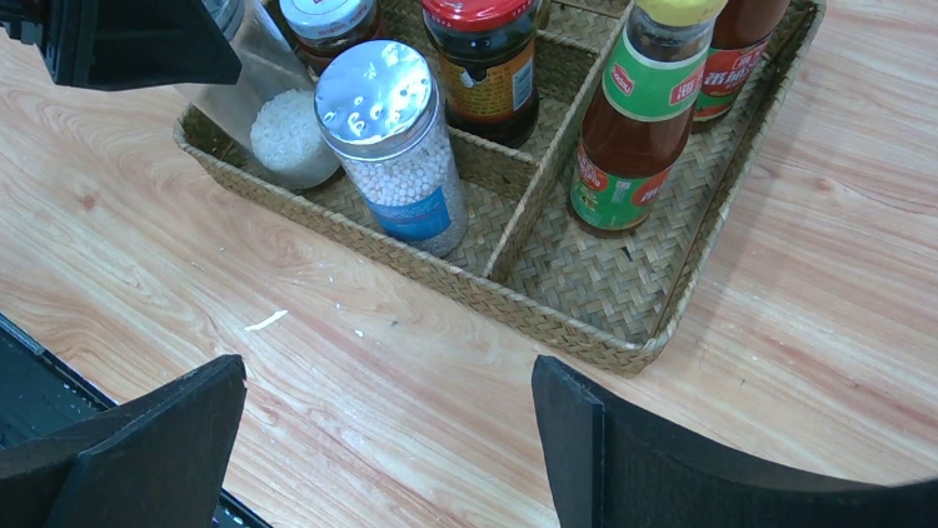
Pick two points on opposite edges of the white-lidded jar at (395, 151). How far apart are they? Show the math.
True size: about 5.3 cm
Endpoints: (346, 168), (448, 134)
Size in the image = sqrt((448 - 346)^2 + (168 - 134)^2) = 108 px
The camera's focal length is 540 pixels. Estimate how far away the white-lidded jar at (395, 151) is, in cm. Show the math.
Distance from the camera = focal length * true size / size in the image = 540 * 5.3 / 108 = 26.5 cm
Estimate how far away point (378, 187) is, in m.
0.28
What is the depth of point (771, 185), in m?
0.35
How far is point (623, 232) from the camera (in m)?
0.34
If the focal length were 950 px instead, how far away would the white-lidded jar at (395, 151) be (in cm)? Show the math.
Distance from the camera = focal length * true size / size in the image = 950 * 5.3 / 108 = 46.6 cm
